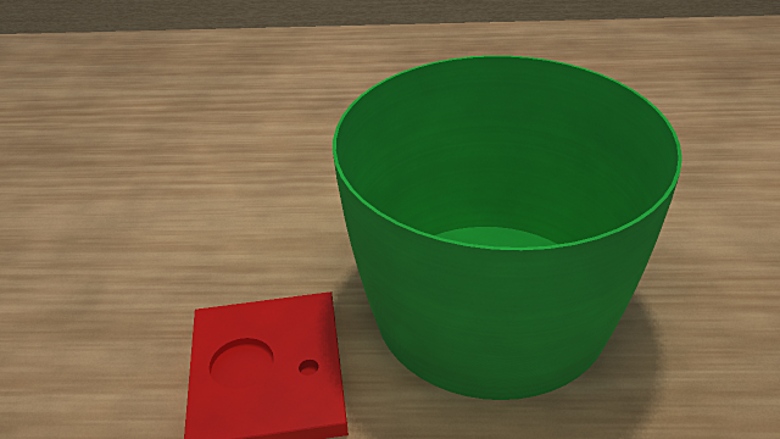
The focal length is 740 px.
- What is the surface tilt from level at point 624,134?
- 86°.
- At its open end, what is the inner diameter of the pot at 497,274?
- 14.7 cm.
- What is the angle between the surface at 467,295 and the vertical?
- 4°.
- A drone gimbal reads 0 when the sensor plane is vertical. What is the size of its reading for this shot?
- 40°.
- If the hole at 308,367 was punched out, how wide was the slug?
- 1.0 cm.
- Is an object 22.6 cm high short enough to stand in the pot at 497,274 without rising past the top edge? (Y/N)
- N.
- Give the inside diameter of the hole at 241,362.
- 3.1 cm.
